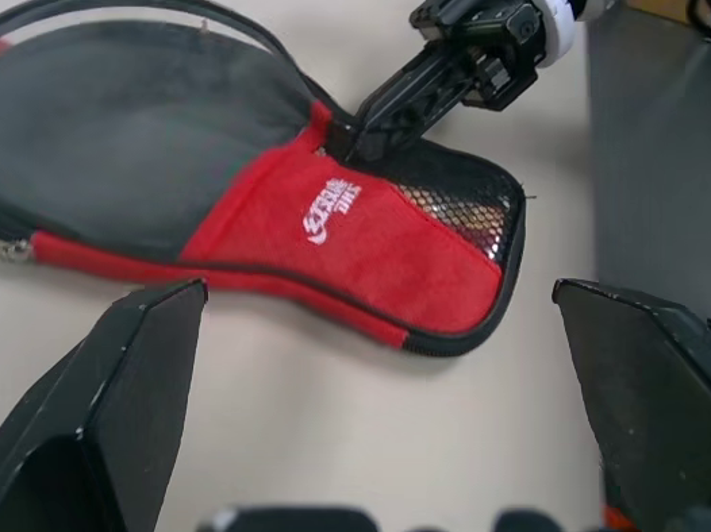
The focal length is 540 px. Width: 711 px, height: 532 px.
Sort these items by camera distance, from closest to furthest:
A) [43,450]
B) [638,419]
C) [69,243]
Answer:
[43,450] < [638,419] < [69,243]

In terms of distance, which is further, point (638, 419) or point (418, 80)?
point (418, 80)

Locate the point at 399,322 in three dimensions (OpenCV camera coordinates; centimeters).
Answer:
(1.8, 2.2, 21.1)

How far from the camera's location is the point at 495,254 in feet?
0.786

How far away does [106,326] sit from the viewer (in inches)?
2.85

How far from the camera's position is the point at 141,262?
0.198 metres

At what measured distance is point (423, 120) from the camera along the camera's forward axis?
0.255 m

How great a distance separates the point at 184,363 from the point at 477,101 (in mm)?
226

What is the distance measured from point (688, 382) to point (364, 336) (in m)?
0.157

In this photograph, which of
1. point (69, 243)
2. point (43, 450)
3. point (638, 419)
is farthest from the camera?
point (69, 243)

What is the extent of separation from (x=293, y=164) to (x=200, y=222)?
5.2 centimetres

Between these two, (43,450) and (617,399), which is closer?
(43,450)

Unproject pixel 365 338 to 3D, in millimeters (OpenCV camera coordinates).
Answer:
(5, 29, 219)

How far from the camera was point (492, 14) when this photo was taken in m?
0.236

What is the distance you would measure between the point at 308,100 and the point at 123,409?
222mm

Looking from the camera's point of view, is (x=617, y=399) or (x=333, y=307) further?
(x=333, y=307)

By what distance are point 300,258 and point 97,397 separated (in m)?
0.157

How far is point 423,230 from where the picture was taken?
236 mm

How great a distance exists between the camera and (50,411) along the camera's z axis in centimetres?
5.9

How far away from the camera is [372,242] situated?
22.7 cm

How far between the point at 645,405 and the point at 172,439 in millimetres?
70

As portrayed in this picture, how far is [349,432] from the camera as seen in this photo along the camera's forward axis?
195 millimetres

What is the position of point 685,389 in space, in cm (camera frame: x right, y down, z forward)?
(4.2, 1.6, 6.8)
